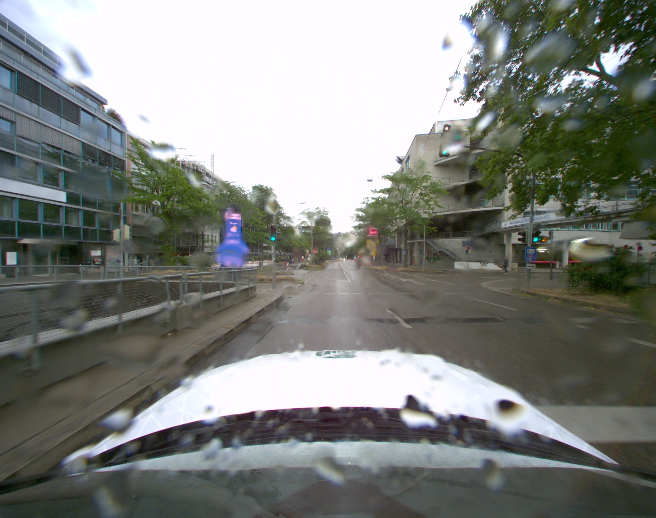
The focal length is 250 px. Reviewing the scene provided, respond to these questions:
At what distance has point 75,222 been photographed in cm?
2279

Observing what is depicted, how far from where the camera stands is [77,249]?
22841 mm

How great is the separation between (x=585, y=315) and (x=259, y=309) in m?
9.03

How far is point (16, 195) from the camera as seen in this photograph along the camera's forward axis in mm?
18098

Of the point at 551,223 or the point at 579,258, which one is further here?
the point at 551,223

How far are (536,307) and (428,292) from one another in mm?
4582

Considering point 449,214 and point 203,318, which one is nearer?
point 203,318

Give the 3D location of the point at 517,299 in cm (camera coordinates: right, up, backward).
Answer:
(716, -161, -948)

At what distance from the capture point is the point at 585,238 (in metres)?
32.1

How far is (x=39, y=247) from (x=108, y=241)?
5.61m

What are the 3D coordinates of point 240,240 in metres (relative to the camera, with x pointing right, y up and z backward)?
(-6.15, 1.12, -16.34)

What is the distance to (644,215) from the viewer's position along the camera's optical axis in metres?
15.0

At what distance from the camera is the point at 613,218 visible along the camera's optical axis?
664 inches

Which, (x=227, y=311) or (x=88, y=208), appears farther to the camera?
(x=88, y=208)

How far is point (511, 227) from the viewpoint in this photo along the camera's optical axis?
2785 cm

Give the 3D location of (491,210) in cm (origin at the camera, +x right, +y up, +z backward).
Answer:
(2327, 681, -3588)

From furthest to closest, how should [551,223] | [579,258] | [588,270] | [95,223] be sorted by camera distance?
1. [95,223]
2. [551,223]
3. [579,258]
4. [588,270]

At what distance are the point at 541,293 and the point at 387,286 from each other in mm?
6876

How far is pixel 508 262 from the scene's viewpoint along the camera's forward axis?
26465 millimetres

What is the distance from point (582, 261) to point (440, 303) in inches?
238

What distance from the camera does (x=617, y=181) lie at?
45.1ft

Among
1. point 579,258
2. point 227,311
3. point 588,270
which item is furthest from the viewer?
point 579,258

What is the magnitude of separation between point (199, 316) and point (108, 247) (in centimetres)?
2899
